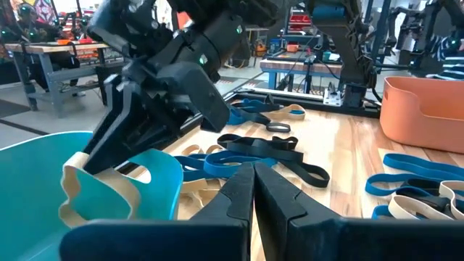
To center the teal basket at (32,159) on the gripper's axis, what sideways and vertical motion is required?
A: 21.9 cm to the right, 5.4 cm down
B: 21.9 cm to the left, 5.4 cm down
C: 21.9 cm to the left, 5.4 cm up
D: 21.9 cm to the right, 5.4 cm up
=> B
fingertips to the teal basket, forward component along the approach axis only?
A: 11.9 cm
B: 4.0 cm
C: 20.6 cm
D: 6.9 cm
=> A
